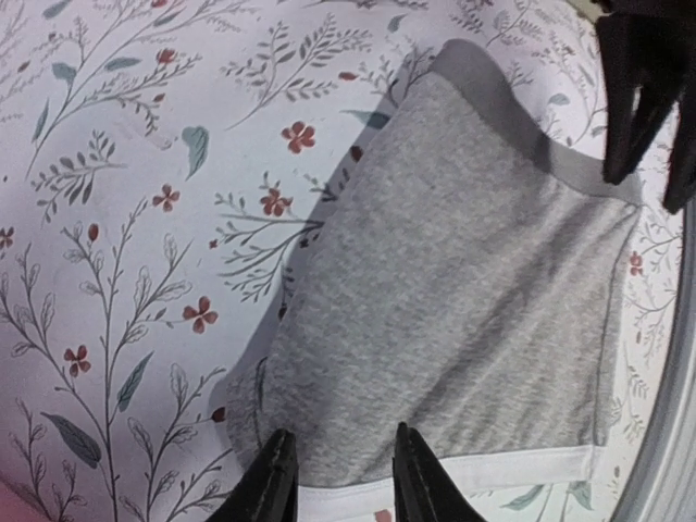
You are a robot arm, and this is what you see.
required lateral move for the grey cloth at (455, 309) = right
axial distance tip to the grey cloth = 6.5 centimetres
